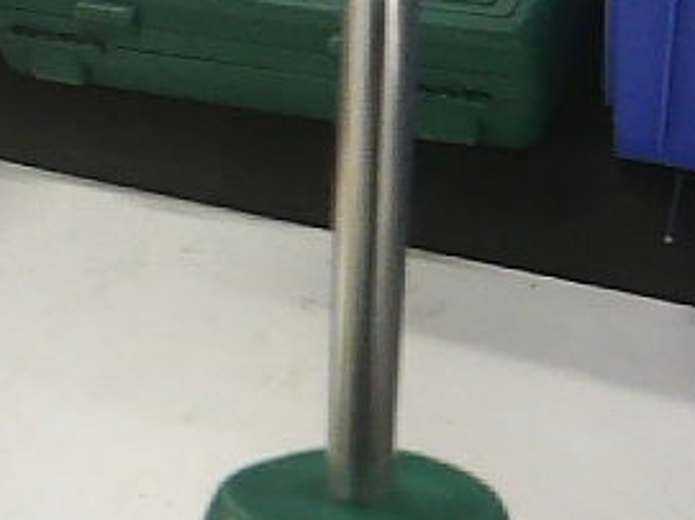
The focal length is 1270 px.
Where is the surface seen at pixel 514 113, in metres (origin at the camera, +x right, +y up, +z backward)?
(0.088, 0.077, -0.680)

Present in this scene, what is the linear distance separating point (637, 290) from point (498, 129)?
0.114m

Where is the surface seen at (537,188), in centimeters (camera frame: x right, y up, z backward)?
(10.2, 3.9, -68.7)

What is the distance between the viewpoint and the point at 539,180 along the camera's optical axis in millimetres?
688

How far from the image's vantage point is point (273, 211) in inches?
28.95

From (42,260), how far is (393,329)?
64.9 centimetres

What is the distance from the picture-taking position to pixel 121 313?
2.260 ft

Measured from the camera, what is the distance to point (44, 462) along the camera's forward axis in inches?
24.18

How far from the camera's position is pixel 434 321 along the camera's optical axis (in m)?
0.662

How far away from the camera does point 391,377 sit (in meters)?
0.106

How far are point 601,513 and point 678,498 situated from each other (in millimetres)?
36

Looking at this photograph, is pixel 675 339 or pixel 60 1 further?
pixel 60 1

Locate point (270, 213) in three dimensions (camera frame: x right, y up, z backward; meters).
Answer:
(-0.044, 0.027, -0.736)

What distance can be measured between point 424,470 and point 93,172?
27.20 inches

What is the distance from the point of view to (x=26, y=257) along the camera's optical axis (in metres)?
0.734

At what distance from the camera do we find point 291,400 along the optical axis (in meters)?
0.629

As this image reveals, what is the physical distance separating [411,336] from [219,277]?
0.119 m

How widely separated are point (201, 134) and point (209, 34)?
0.205 ft

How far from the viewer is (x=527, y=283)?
2.218ft
